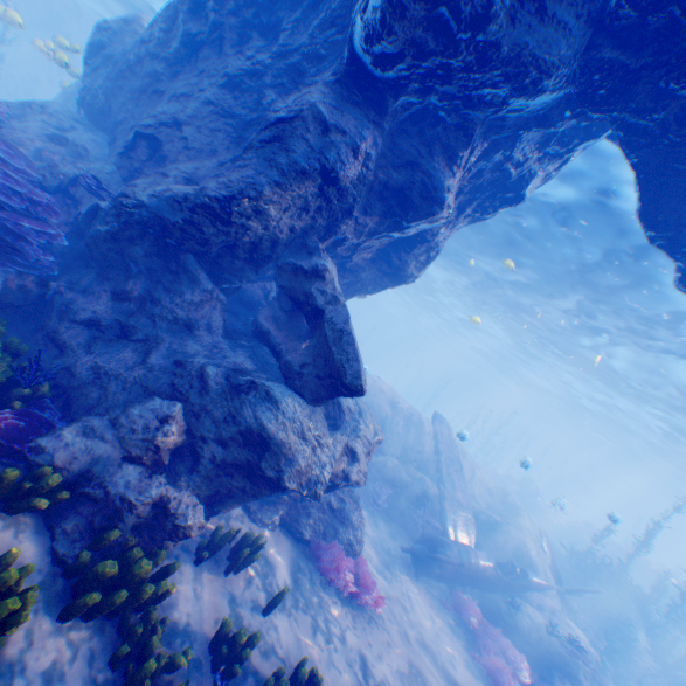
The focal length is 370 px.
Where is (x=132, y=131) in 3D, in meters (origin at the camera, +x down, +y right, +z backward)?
(-5.54, -5.53, -9.86)

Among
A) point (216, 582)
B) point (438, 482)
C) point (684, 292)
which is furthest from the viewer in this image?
point (438, 482)

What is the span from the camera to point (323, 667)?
235 inches

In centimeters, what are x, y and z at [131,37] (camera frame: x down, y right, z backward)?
(-893, -622, -1109)

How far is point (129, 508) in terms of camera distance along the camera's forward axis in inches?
175

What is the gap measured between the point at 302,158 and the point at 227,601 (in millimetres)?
7277

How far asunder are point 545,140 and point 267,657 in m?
10.6

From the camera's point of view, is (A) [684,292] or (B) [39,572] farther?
(A) [684,292]

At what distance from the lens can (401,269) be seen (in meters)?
10.3

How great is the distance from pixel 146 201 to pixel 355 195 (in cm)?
365

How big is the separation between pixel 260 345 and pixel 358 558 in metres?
5.79

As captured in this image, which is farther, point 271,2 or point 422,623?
point 422,623

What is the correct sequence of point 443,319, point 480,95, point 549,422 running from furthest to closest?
1. point 549,422
2. point 443,319
3. point 480,95

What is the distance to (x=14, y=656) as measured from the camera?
3.32m

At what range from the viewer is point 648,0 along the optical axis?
478cm

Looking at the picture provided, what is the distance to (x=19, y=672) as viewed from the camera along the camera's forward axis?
3.27 metres

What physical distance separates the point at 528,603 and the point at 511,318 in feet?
65.0

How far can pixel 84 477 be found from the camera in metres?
4.53

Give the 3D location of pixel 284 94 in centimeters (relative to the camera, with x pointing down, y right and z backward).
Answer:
(-499, -118, -763)

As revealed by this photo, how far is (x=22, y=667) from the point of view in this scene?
332 centimetres

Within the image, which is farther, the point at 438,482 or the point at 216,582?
the point at 438,482

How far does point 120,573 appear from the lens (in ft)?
13.9

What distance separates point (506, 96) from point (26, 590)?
882 cm
